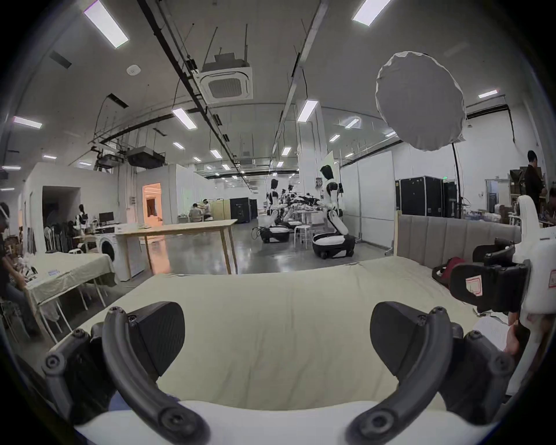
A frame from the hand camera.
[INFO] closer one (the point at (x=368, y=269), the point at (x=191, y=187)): the point at (x=368, y=269)
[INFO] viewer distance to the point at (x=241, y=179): 790 cm
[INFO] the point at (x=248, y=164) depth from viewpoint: 809 cm
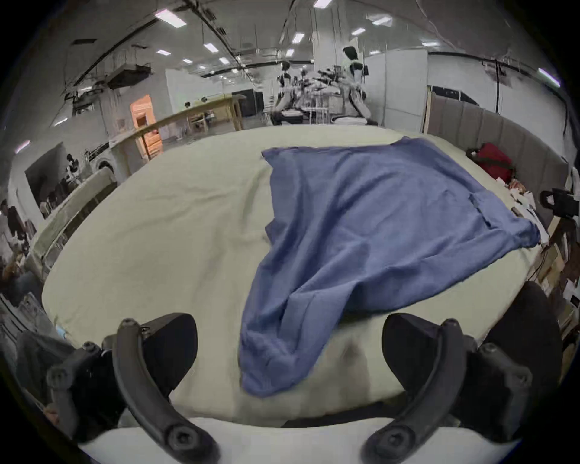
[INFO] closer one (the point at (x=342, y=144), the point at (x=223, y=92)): the point at (x=342, y=144)
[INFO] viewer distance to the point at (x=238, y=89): 522 cm
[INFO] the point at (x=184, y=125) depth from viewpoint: 468 cm
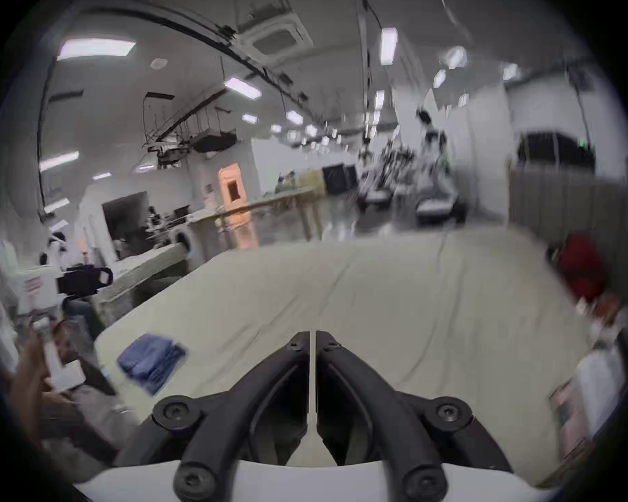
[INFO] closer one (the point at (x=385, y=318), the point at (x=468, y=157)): the point at (x=385, y=318)
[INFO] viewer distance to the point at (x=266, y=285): 76 cm
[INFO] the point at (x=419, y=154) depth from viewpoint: 186 cm
